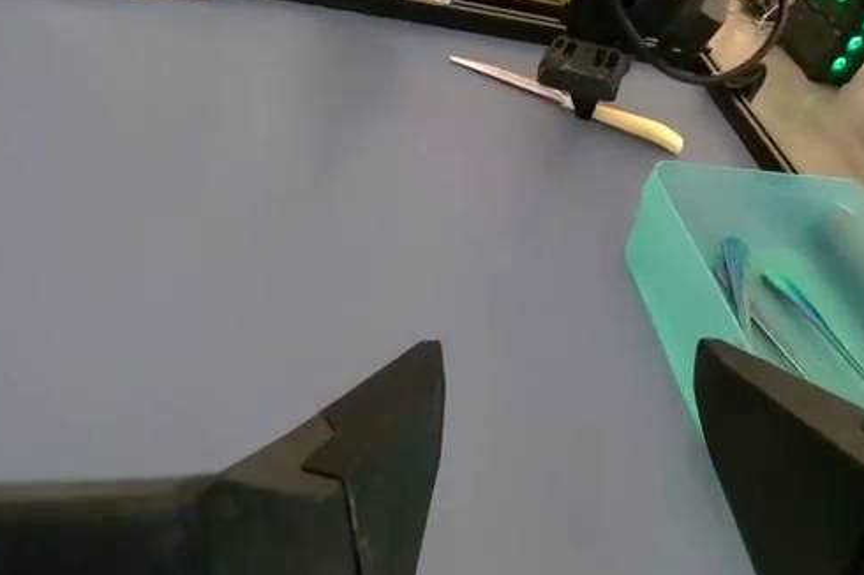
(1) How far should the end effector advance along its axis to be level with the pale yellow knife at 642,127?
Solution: Approximately 41.3cm.
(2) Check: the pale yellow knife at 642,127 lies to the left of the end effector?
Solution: no
